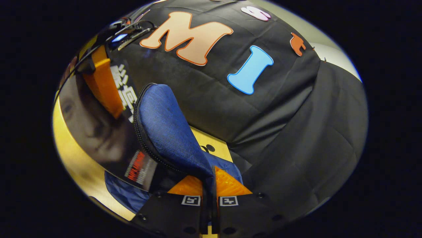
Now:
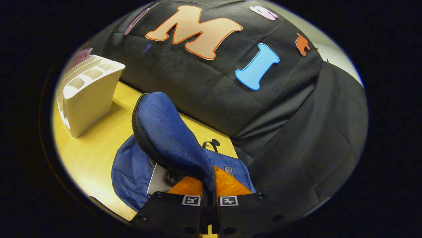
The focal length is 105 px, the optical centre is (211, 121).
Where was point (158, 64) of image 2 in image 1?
[153, 71]
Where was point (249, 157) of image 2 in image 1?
[246, 163]
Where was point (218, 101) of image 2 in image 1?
[211, 107]
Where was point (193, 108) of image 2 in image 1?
[187, 114]
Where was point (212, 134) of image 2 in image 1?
[207, 139]
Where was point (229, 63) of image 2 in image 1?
[221, 68]
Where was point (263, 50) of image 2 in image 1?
[256, 52]
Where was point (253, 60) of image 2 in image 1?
[246, 64]
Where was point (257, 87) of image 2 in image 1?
[251, 91]
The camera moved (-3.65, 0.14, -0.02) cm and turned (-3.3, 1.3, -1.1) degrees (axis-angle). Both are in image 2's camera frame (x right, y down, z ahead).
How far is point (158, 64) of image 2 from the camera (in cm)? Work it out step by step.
In image 1: (153, 71)
Lens distortion: too large to triangulate
Depth: about 34.6 cm
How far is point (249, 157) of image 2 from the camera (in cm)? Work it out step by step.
In image 1: (246, 163)
Lens distortion: too large to triangulate
Depth: about 66.6 cm
